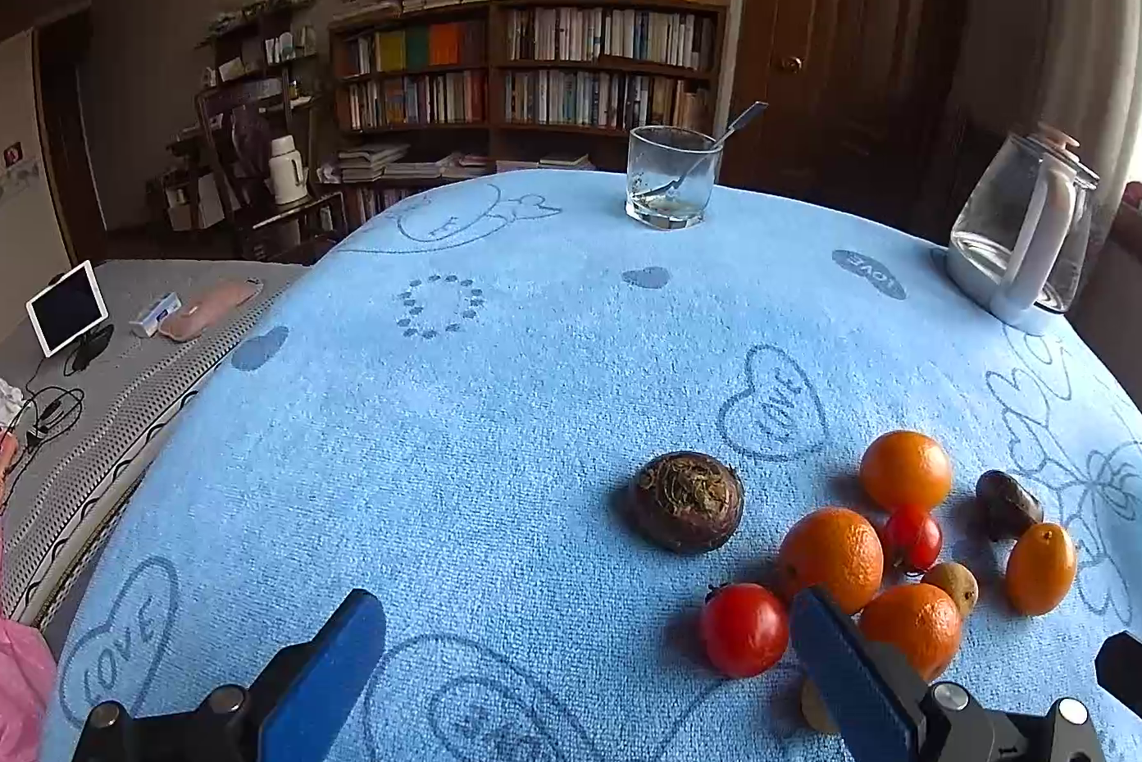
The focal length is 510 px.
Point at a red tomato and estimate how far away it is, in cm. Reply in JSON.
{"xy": [745, 629], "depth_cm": 13.6}
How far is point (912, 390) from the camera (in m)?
0.255
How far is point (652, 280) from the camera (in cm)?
30.8
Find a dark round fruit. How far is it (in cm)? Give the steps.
Position in the image: (685, 500)
Opposite edges: (629, 482), (739, 521)
Size in the image = sqrt((739 - 629)**2 + (521 - 482)**2) = 117 px
True size ~ 4.2 cm
Depth = focal length * true size / size in the image = 510 * 4.2 / 117 = 18.3 cm
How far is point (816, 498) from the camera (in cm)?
20.0
